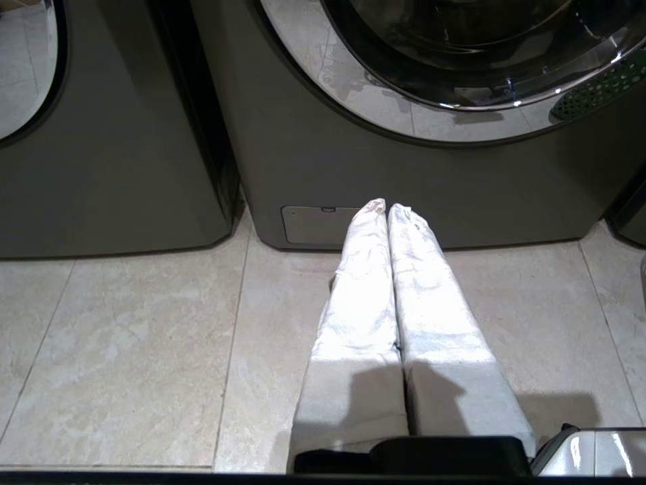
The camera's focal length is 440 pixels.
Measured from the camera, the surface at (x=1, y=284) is 864 millimetres away.
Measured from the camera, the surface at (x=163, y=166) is 691 millimetres away.
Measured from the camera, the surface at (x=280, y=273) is 857 millimetres away.
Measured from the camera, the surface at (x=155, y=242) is 849 millimetres away.
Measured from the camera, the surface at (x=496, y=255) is 854 millimetres away.
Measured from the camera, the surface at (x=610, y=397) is 694 millimetres away.
